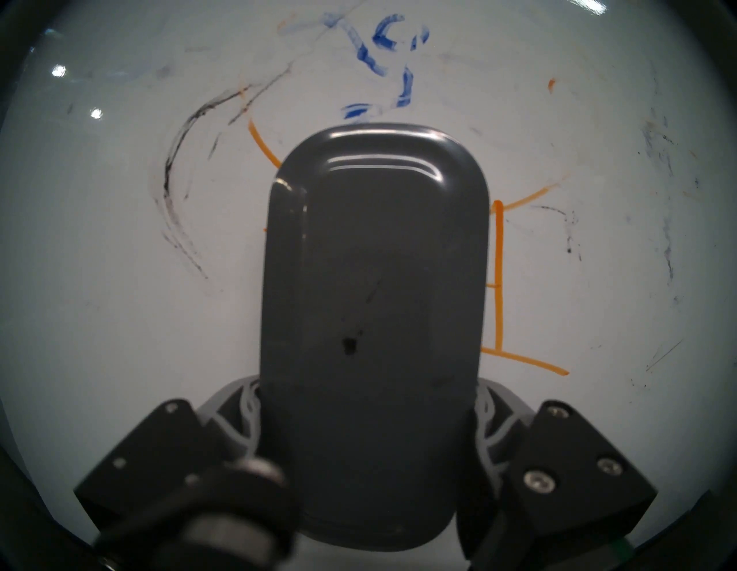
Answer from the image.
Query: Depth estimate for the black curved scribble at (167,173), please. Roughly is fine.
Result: ~9 centimeters
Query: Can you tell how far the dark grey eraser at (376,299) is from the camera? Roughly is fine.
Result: ~8 centimeters
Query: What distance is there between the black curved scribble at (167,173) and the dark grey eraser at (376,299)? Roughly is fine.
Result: ~9 centimeters
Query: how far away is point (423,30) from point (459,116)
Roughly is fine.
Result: ~3 centimeters
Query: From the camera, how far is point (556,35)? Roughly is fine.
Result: ~8 centimeters
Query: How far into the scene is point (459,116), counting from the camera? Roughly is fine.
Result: ~9 centimeters
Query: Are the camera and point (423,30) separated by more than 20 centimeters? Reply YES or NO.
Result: NO
